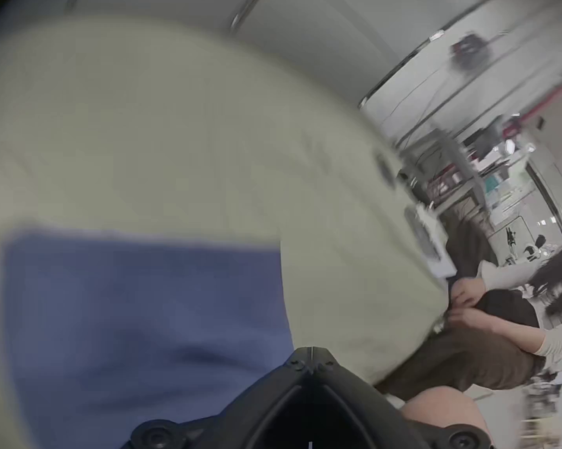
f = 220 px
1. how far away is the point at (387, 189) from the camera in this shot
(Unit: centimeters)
50.8 centimeters
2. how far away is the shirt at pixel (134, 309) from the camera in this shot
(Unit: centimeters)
11.8 centimeters
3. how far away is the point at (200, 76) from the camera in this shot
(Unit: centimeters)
30.0 centimeters
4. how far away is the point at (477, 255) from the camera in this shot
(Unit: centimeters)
47.9 centimeters
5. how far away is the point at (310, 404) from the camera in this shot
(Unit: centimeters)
6.3 centimeters
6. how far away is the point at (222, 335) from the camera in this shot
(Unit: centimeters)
14.0 centimeters
